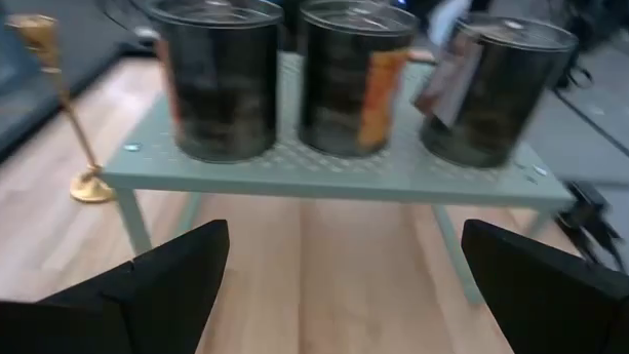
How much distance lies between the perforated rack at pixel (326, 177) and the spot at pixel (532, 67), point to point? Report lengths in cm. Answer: Approx. 14.5 cm
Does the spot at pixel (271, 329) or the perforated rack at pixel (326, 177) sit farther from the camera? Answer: The spot at pixel (271, 329)
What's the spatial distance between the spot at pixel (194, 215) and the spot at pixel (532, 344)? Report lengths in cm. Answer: Approx. 38.1 cm
